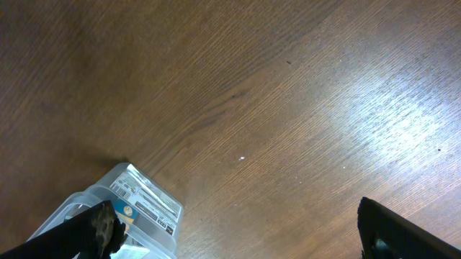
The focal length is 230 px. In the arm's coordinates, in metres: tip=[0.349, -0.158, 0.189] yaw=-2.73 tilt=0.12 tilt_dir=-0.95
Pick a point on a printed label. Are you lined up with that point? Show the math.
Printed label: at (140, 205)
Going straight down, the gripper lands at: (233, 107)
Error right in the picture ≈ -0.103 m
Error up in the picture ≈ -0.102 m
Picture right, in the arm's axes = (cos(yaw), sin(yaw)) = (cos(-2.73), sin(-2.73)) = (-0.916, -0.400)
Picture up, in the arm's axes = (-sin(yaw), cos(yaw)) = (0.400, -0.916)
Move = error right × picture right + error up × picture up = -0.103 × (-0.916, -0.400) + (-0.102) × (0.400, -0.916) = (0.054, 0.135) m
Goal = tip + move = (0.349, -0.158) + (0.054, 0.135) = (0.403, -0.023) m
Length of the move = √(0.054² + 0.135²) = 0.145 m
Lined up (within 0.02 m)? 0.145 ≥ 0.02, so no
